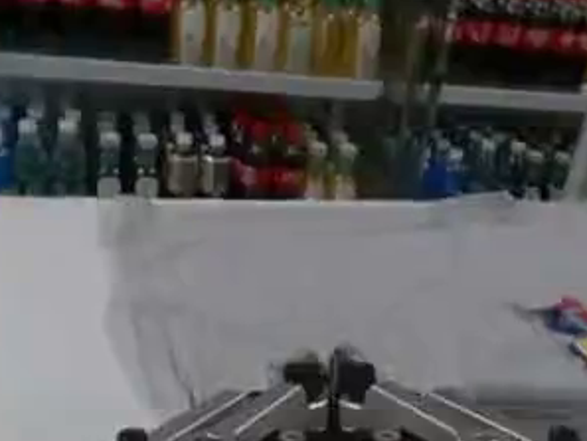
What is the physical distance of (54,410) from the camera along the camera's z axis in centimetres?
31.7

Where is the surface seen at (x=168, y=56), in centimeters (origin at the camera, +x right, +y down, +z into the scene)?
(-24.2, -31.9, 126.3)

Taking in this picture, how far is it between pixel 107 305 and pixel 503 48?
1.274m

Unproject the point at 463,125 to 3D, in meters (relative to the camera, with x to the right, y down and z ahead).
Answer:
(0.426, -0.238, 1.636)

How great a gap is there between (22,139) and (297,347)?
1.002 meters

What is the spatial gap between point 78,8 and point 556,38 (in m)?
1.024

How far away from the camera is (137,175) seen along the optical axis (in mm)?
1331

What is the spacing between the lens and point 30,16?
1175 mm

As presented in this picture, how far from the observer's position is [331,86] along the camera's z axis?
1334 mm

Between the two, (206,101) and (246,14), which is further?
(206,101)

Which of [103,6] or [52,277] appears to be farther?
[103,6]

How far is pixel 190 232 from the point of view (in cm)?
50.5

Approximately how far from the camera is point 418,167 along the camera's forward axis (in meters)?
1.379

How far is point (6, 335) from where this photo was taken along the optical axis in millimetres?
362

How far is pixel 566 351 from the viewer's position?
0.426m

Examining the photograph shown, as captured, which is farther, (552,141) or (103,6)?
(552,141)

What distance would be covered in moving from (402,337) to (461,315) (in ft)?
0.188
